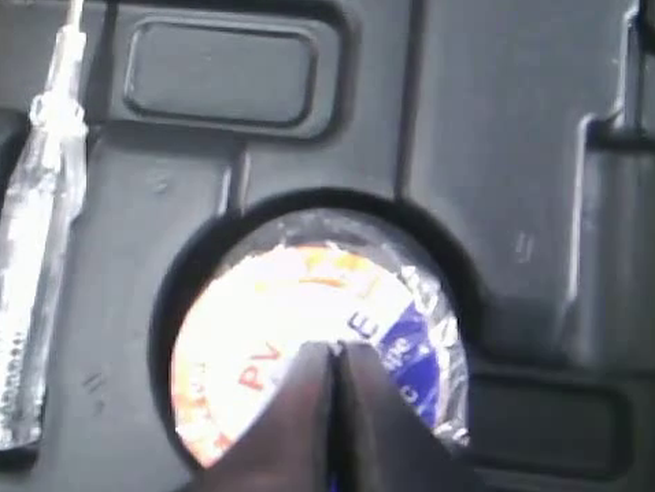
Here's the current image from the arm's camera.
Input: How much distance separates the camera from the black toolbox at pixel (499,128)? Give it in inches. Leave out the unit.
Output: 5.4
Input: How long would a straight line from the black toolbox at pixel (499,128) to the point at (319,45) be? Give it in inches. Leave out the unit.
Output: 1.7
Input: At what distance from the camera does the point at (636,217) appear? Give it in inches. Leave out the unit.
Output: 5.6
Input: Guess how far the point at (441,133) is from the lens. Give it in inches. Leave out the unit.
Output: 5.4
Input: How far would I have to move to get from the point at (21,424) to the point at (562,162) in a straight line? Give it in inches. Leave out the unit.
Output: 4.6
Input: What is the distance between the point at (207,451) and the point at (65,291), measured point to point? Give it in inches. Leave out the unit.
Output: 1.8
Input: The point at (636,217) from the point at (441,133), distance? Give it in inches. Leave out the unit.
Output: 1.8
